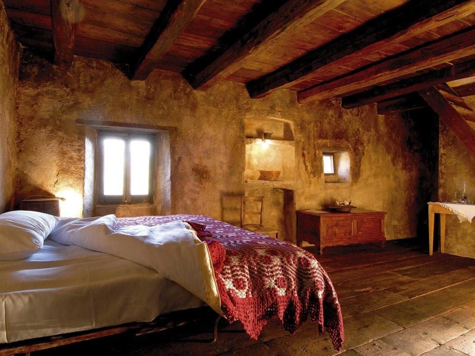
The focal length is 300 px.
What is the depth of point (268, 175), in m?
5.145
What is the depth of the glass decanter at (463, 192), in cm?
492.2
